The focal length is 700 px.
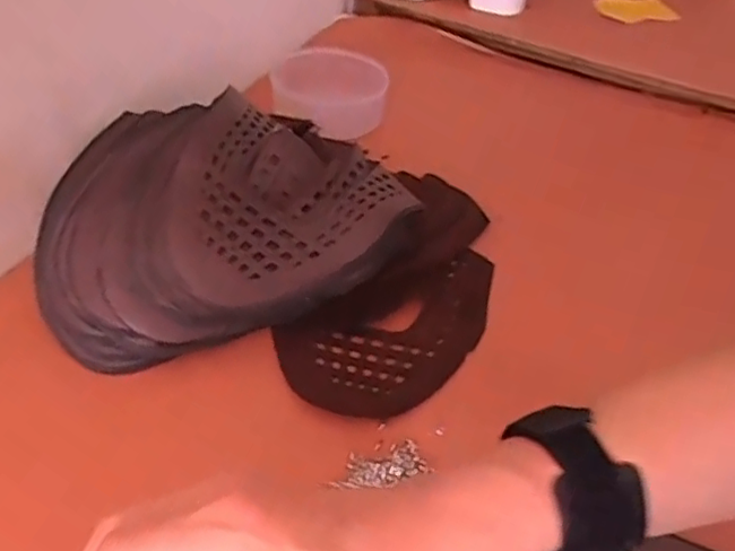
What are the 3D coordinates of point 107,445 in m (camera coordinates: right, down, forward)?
(-0.211, 0.139, 0.564)

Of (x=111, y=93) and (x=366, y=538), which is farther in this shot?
(x=111, y=93)

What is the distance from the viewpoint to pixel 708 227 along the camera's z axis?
1.492 metres

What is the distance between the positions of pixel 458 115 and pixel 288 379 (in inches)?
24.36

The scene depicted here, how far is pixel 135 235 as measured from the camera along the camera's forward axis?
537 mm

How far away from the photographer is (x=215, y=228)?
55.0 centimetres

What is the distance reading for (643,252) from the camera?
1.574 meters

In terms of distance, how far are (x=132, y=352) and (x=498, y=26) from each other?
24.36 inches

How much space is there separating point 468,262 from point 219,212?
0.246 meters

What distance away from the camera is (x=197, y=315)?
0.542 meters

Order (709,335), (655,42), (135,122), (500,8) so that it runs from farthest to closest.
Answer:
(709,335)
(655,42)
(500,8)
(135,122)

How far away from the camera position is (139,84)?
716mm

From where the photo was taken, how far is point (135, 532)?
0.230 meters

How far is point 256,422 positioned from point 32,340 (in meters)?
0.197

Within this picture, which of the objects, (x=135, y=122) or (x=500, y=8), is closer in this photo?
(x=135, y=122)

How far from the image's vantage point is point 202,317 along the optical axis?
1.784 feet

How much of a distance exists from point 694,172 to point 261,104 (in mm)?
923

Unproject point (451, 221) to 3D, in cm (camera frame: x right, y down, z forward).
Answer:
(8.4, -5.3, 69.8)

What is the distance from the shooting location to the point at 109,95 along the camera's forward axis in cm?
67.5

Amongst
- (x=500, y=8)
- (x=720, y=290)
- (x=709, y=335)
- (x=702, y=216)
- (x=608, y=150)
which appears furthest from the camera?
(x=709, y=335)

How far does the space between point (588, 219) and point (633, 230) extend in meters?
0.107

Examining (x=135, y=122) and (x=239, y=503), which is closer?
(x=239, y=503)

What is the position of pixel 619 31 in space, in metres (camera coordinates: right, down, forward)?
(0.336, -0.327, 0.946)
